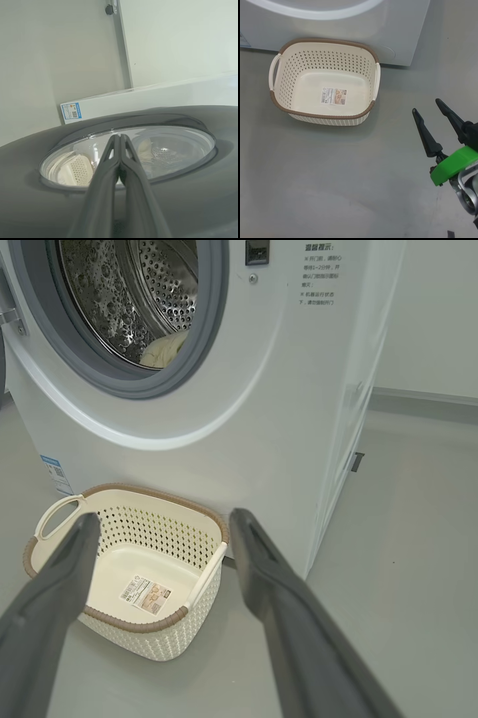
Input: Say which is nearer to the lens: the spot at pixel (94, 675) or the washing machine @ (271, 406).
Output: washing machine @ (271, 406)
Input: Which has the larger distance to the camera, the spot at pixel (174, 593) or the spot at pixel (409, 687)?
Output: spot at pixel (174, 593)
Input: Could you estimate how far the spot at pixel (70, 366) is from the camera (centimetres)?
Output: 47.1
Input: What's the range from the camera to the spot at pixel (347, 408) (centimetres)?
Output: 38.2
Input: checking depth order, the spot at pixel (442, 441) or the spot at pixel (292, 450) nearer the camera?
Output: spot at pixel (292, 450)
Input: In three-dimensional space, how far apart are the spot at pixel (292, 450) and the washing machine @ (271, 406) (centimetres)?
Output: 5.7
